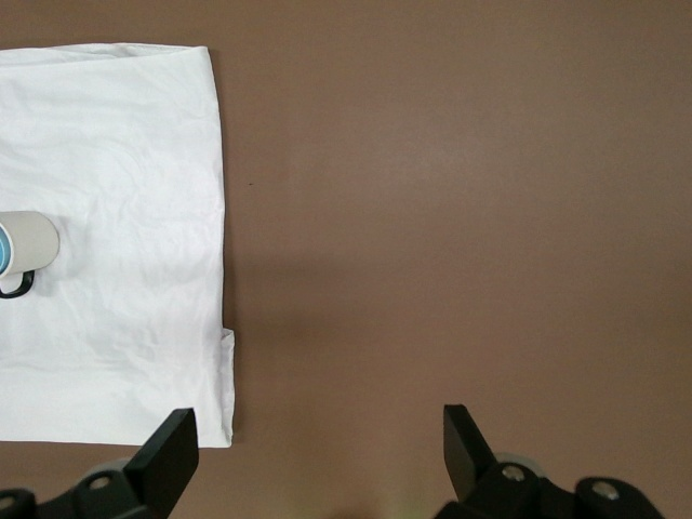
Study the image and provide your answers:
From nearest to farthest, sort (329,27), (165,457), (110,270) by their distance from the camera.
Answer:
(165,457)
(329,27)
(110,270)

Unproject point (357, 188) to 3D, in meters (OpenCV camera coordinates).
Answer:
(0.013, -0.106, 0.612)

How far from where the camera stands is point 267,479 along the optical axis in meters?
0.683

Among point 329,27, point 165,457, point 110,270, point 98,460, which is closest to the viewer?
point 165,457

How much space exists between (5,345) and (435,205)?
687 millimetres

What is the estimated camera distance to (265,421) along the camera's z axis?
0.668 m

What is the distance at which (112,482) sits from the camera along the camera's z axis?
10.4cm

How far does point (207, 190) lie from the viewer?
0.613 metres

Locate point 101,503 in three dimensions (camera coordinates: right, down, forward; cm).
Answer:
(-5.7, 5.6, 9.6)

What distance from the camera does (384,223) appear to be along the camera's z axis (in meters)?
0.618

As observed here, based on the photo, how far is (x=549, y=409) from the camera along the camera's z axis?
0.647 m

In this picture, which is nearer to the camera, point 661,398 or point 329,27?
point 329,27

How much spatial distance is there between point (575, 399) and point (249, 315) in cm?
52.2

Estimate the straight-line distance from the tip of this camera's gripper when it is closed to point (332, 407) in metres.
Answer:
0.525

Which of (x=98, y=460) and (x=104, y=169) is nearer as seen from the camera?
(x=104, y=169)

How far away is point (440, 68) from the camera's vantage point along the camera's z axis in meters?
0.586

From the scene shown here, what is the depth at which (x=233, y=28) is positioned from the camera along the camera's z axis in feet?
1.928

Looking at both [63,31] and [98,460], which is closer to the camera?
[63,31]

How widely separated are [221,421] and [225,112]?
46.4 centimetres

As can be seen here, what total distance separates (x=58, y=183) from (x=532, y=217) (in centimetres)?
69.8

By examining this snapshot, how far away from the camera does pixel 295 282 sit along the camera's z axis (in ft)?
2.082

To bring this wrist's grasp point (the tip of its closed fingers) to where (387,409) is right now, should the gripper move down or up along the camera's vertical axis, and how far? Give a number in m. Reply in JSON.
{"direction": "down", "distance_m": 0.173}

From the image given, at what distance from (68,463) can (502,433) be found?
0.702 m

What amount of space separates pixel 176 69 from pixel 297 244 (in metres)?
0.301

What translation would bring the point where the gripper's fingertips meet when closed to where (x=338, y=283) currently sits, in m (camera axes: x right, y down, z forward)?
(-0.004, -0.026, 0.469)

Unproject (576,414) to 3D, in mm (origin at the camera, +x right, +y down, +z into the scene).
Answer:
(355, 239, 646)

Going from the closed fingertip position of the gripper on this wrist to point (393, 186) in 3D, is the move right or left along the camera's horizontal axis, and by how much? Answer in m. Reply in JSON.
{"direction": "right", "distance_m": 0.075}
